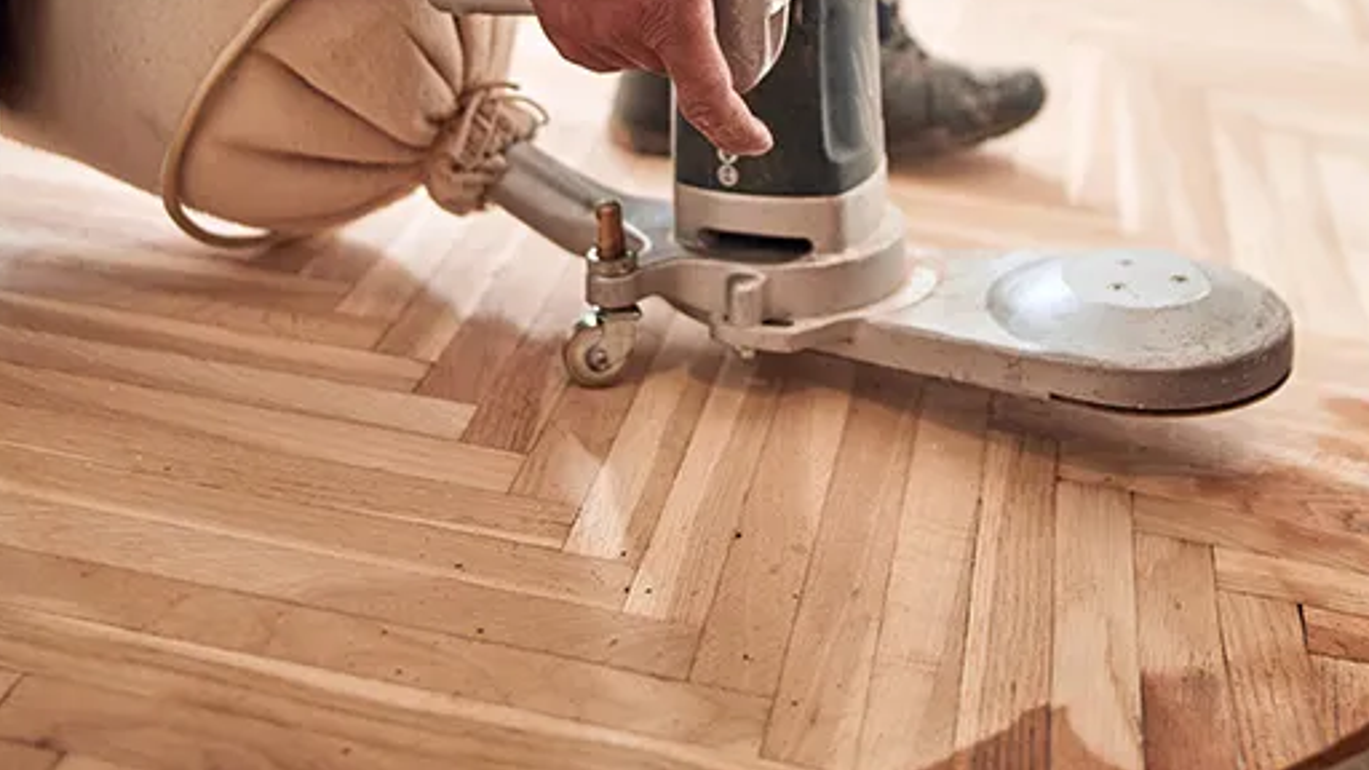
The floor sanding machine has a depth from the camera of 112.0 centimeters.
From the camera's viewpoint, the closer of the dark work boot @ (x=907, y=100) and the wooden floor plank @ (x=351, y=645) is the wooden floor plank.
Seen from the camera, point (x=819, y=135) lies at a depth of 110.7 centimeters.
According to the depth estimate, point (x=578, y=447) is 111.0 centimeters from the camera.
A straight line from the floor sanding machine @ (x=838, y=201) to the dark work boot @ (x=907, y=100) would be 28.7 centimeters long.
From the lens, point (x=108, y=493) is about 105.8 centimeters away.
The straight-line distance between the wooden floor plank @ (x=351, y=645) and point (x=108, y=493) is 13.4 centimeters.
